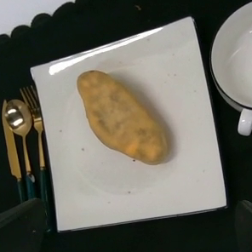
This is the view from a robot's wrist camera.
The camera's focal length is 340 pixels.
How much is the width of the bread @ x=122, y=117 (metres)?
Approx. 0.060 m
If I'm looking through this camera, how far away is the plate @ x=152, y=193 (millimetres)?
Approx. 383 mm
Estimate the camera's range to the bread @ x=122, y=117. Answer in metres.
Approx. 0.359 m
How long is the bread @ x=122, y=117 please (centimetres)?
Approx. 13.3 cm
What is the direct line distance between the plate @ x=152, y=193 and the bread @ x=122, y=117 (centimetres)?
Approx. 9.3 cm
